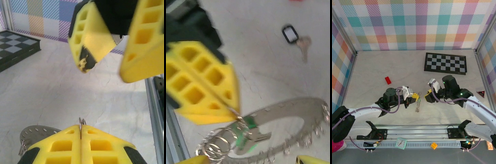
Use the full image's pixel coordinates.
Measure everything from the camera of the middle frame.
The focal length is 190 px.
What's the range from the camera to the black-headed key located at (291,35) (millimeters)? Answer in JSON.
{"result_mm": 353}
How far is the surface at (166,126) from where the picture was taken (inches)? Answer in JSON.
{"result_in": 14.3}
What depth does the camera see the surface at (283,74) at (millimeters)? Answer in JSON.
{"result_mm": 325}
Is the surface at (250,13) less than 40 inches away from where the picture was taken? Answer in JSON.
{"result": true}
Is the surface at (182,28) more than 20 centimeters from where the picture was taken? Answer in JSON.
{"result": false}
